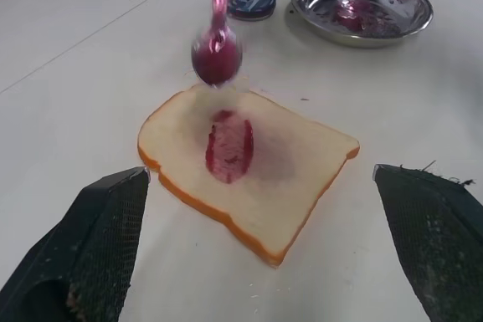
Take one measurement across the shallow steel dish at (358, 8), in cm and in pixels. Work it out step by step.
Actual size ≈ 13.8 cm
Edge pixels: (290, 3), (433, 15)
Size in pixels = √((433 - 290)² + (15 - 3)²) = 144 px
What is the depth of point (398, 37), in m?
0.298
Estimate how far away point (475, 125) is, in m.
0.260
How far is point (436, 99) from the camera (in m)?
0.278
